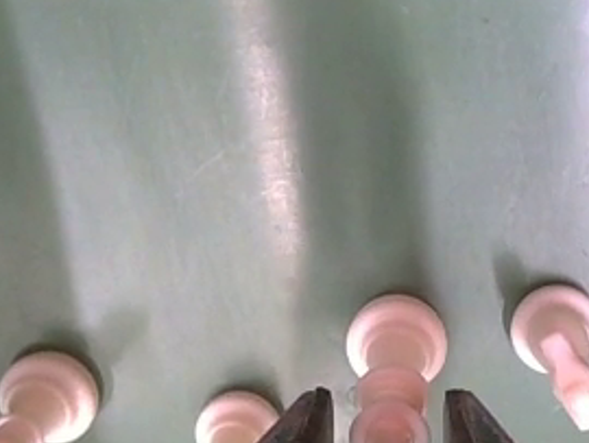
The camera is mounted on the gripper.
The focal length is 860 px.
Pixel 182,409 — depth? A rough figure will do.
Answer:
7 inches
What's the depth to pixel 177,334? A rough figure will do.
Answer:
7 inches
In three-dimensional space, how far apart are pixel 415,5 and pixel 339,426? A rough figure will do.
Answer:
3 inches
